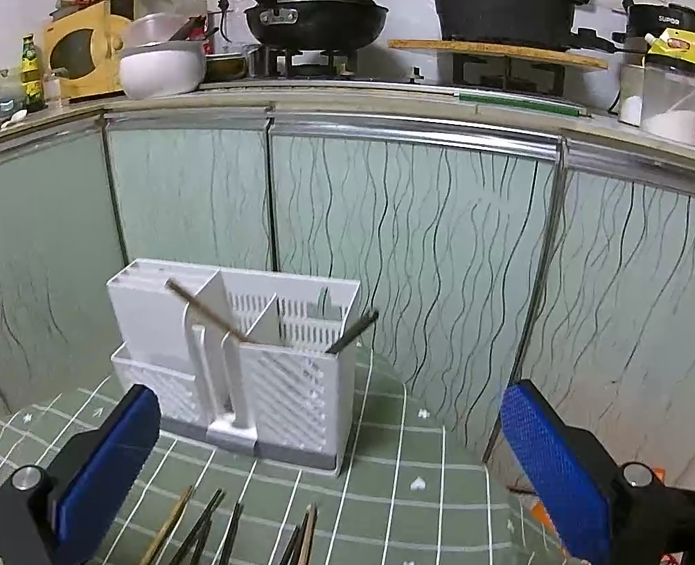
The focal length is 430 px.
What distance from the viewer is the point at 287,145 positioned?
2.126ft

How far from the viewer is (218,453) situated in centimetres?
41.7

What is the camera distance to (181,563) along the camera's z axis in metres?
0.298

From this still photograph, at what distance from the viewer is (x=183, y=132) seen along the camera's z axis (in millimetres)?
718

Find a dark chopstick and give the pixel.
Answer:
(353, 331)

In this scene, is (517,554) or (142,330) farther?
(142,330)

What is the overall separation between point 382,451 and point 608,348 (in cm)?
38.9

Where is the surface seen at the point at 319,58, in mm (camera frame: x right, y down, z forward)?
(-65, -557, 957)

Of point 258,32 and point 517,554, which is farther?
point 258,32

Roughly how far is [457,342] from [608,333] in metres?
0.249

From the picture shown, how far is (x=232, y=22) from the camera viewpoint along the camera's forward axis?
1.162 m

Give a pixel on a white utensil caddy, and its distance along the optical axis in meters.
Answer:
(278, 384), 0.347 meters

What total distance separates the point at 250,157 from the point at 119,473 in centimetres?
66.7

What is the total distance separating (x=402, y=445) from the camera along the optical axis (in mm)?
441

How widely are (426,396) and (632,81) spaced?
65.9cm

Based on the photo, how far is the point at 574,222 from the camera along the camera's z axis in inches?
19.97

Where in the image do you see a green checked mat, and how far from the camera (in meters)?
[402,523], 0.355 meters

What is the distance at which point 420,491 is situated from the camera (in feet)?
1.272

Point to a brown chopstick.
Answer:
[208, 310]

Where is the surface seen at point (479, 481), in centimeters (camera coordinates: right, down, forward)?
(13.9, 20.6, 39.4)
